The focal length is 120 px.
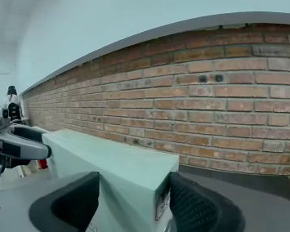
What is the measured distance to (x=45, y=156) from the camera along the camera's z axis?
0.156 meters

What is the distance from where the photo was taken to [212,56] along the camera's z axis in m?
0.487

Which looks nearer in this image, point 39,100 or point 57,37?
point 57,37

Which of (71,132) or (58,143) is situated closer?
(58,143)

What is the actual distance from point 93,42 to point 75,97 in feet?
1.975

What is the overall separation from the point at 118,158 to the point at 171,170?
0.159ft

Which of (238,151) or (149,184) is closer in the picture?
(149,184)

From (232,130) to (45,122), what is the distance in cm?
229.4

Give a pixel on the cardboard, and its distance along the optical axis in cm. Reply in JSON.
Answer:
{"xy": [120, 167], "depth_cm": 9.9}

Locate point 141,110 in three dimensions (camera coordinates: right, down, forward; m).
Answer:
(-0.019, -0.031, 0.720)

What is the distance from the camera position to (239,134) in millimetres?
488

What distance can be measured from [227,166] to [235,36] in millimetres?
599

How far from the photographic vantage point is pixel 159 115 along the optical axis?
668 millimetres

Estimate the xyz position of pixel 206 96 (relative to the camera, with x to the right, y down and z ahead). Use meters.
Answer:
(0.283, -0.090, 0.536)

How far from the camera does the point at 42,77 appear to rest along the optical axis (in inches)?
45.61

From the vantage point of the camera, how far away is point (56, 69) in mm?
928

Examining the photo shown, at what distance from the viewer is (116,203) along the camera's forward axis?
98 mm

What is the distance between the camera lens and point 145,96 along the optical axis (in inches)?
27.26
